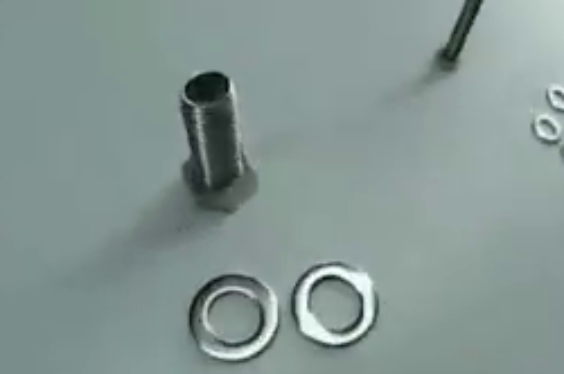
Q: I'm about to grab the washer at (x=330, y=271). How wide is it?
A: 3.4cm
